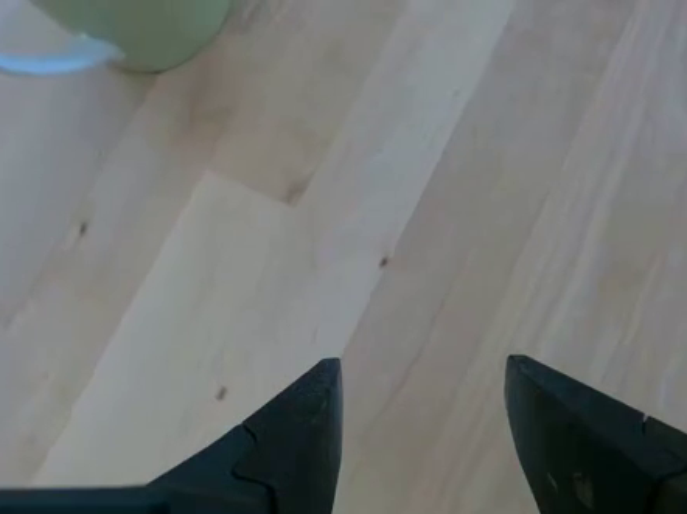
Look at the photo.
[INFO] the mug located at column 137, row 33 offset left or right of the gripper: Left 4.5 inches
[INFO] remaining end effector advance to the mug located at column 137, row 33: 5.7 inches
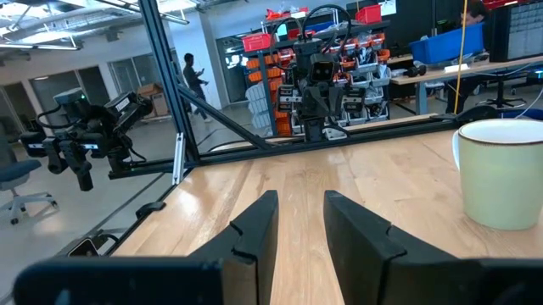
[INFO] the mug located at column 496, row 144 offset left or right of the gripper: Right 9.3 inches
[INFO] remaining end effector advance to the mug located at column 496, row 144: 7.4 inches
